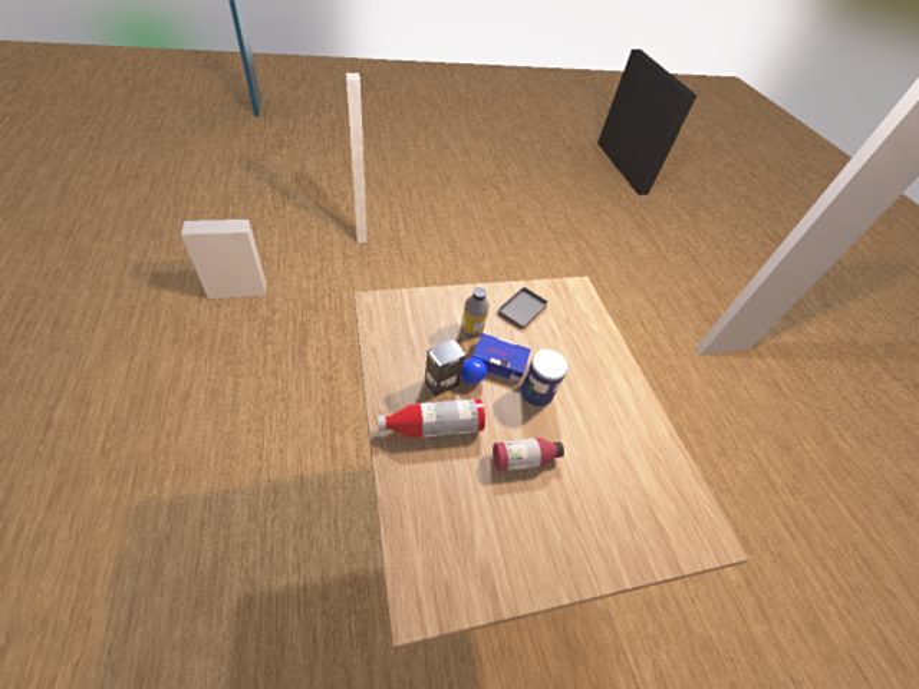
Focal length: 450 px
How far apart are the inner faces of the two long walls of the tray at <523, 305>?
7.6 centimeters
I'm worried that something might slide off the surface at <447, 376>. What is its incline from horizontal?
90°
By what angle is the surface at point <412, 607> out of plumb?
90°
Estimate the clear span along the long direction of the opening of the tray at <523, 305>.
11.5 centimeters
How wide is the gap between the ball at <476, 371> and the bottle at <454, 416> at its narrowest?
4.9 centimeters
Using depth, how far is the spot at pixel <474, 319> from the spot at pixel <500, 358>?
10.6 centimeters
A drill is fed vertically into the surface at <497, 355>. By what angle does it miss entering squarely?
1°
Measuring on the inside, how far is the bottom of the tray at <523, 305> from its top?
1.3 centimeters
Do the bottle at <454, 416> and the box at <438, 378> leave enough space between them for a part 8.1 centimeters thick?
no
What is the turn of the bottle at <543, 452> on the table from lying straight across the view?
10°
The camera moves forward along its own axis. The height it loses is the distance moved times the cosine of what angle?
40°
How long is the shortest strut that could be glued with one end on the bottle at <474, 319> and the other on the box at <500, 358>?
1.5 centimeters
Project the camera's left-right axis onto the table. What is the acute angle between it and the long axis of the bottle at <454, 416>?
10°
